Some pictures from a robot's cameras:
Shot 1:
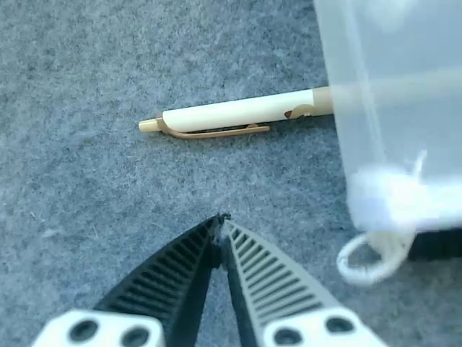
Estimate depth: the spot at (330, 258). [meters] about 0.129 meters
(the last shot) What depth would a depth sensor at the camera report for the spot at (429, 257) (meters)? about 0.119 meters
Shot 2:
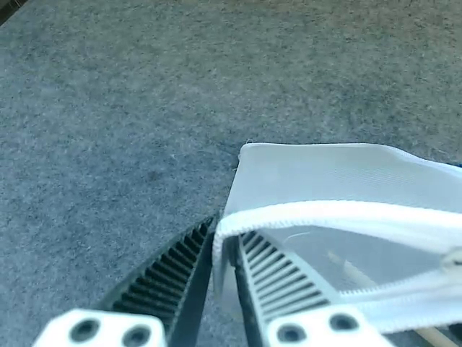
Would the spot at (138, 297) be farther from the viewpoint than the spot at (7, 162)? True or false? false
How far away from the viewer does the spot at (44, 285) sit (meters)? about 0.272 meters
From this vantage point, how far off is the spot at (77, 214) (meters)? about 0.298 meters
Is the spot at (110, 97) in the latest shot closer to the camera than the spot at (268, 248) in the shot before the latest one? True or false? false
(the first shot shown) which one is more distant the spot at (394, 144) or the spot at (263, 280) the spot at (394, 144)
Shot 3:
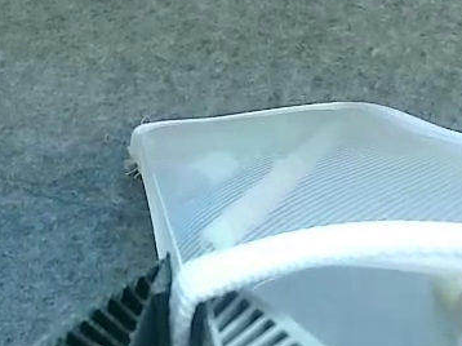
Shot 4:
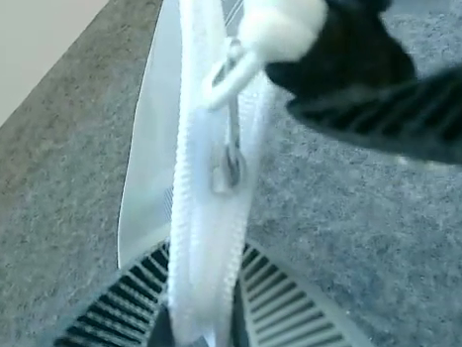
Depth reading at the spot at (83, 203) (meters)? about 0.322 meters
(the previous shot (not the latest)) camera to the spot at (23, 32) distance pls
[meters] about 0.357 meters
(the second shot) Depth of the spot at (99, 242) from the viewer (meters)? about 0.285 meters
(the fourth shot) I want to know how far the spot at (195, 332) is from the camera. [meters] about 0.106 meters
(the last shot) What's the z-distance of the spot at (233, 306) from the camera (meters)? about 0.107 meters
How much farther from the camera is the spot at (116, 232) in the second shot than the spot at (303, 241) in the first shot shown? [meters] 0.155 meters
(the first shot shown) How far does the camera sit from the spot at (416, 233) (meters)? about 0.119 meters
